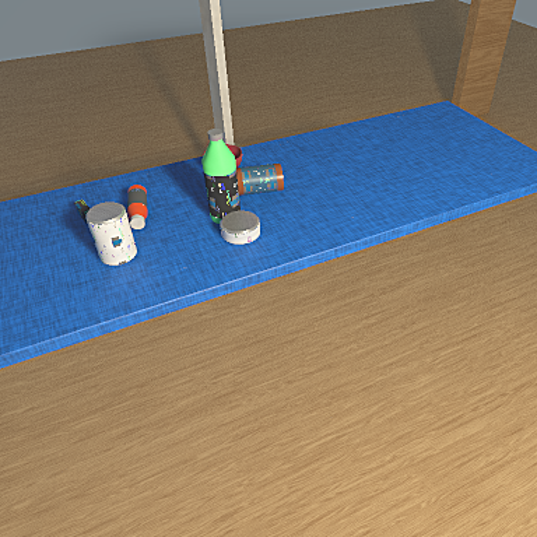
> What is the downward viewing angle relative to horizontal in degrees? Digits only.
41
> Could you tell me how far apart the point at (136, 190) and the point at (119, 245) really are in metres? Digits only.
0.212
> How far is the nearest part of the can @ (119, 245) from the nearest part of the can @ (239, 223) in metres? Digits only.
0.178
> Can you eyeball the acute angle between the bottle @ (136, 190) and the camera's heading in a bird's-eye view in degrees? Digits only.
9
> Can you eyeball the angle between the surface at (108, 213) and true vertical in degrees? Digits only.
88
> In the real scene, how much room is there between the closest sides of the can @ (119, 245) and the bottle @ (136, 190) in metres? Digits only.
0.041
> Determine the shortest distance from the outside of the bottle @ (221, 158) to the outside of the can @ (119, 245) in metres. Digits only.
0.178
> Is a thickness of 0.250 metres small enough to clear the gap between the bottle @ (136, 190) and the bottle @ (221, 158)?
no
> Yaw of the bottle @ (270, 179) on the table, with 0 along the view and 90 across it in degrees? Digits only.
83
